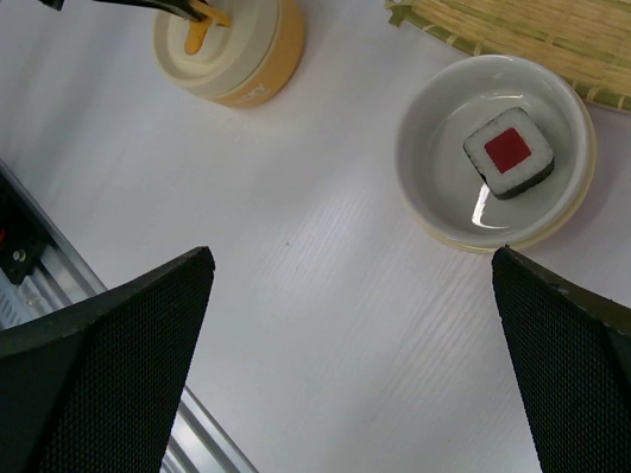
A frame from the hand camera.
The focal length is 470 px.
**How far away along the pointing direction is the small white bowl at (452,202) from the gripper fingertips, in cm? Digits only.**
11.0

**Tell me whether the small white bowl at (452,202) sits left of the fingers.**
no

